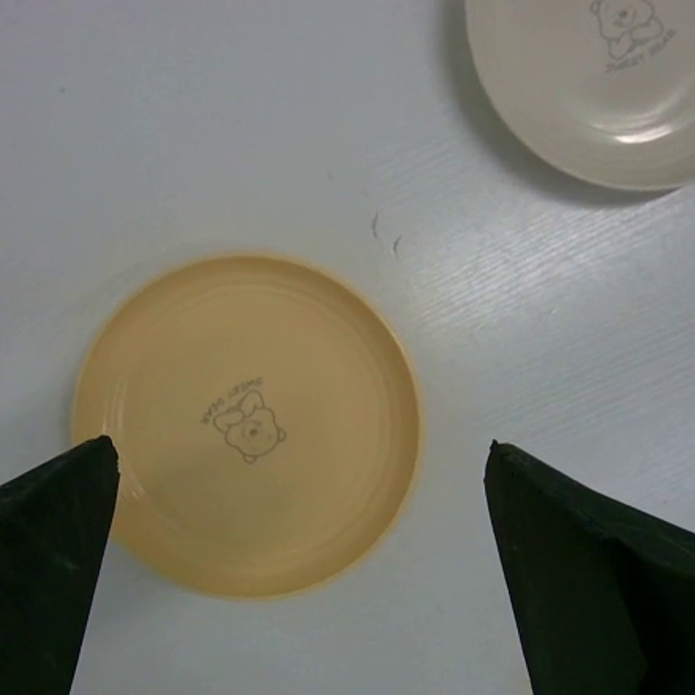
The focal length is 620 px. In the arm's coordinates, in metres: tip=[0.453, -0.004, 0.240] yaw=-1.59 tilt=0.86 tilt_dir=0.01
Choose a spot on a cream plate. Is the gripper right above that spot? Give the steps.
Cream plate: at (643, 79)
Where the gripper would land: (331, 408)
Offset right in the image ≈ 0.181 m
Offset up in the image ≈ 0.189 m
Image right, in the arm's axes = (cos(yaw), sin(yaw)) = (cos(-1.59), sin(-1.59)) = (-0.019, -1.000)
Image up, in the arm's axes = (-sin(yaw), cos(yaw)) = (1.000, -0.019)
Move = offset right · image right + offset up · image up = 0.181 · (-0.019, -1.000) + 0.189 · (1.000, -0.019) = (0.186, -0.185) m
Goal = tip + move = (0.453, -0.004) + (0.186, -0.185) = (0.639, -0.189) m
Distance to move = √(0.186² + (-0.185)²) = 0.262 m
Lined up (within 0.02 m)? 0.262 ≥ 0.02, so no
